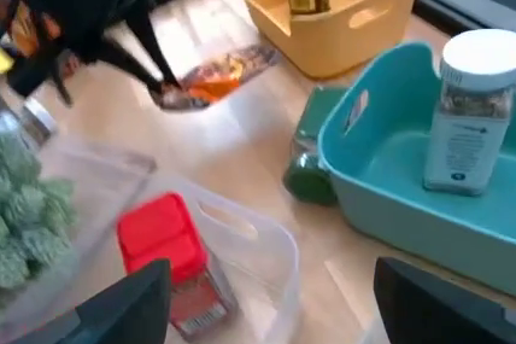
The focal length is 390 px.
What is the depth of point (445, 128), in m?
0.256
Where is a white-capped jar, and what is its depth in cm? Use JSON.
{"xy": [470, 111], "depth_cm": 24.0}
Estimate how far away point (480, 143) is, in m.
0.254
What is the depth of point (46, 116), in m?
0.459
